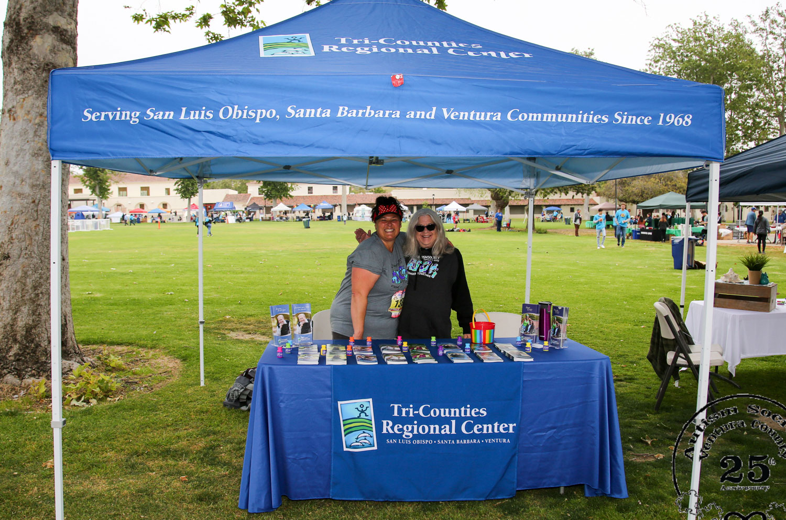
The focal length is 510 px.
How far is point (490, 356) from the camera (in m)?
3.084
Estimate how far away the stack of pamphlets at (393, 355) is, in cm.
309.0
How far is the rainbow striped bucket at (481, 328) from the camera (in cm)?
339.6
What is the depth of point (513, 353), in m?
3.146
